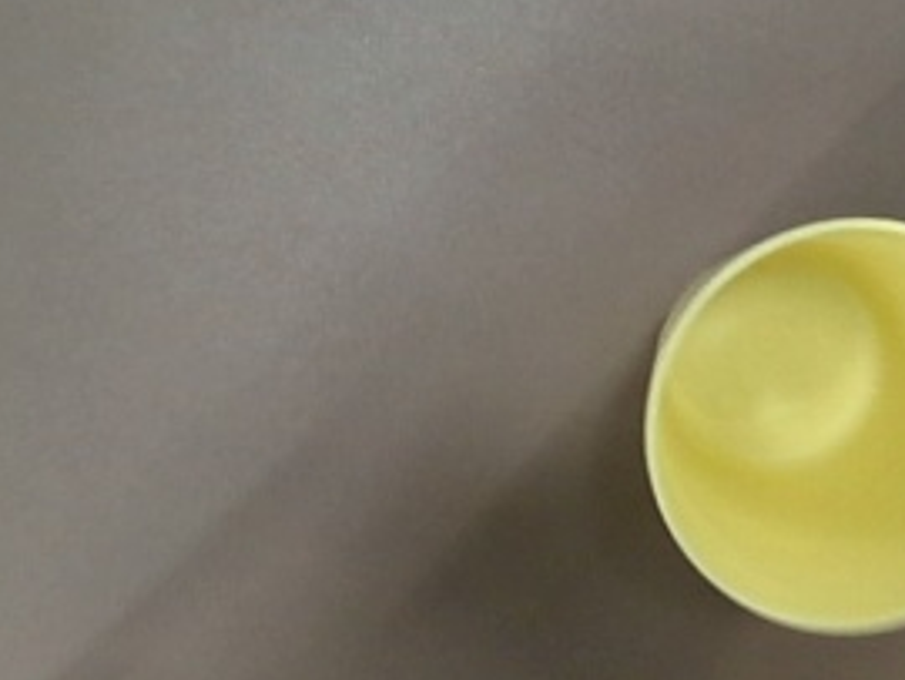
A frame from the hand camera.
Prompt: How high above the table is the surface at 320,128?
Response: about 0.0 cm

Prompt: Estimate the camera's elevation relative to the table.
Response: about 31.5 cm

